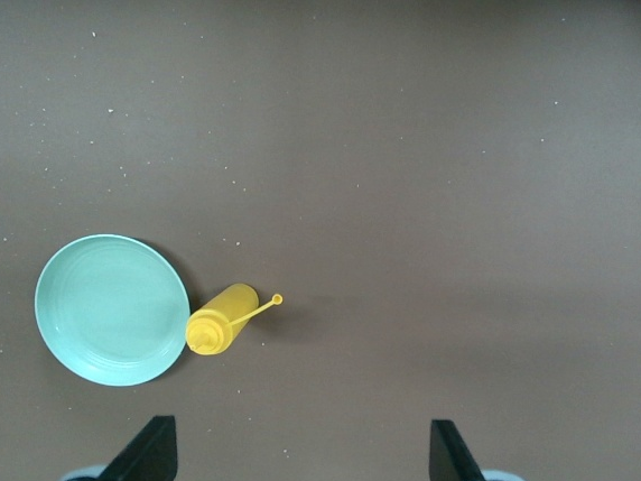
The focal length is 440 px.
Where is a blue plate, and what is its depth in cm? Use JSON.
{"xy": [112, 311], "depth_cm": 56.6}
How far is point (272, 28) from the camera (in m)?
0.51
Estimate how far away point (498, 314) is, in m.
0.56
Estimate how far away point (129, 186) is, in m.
0.54
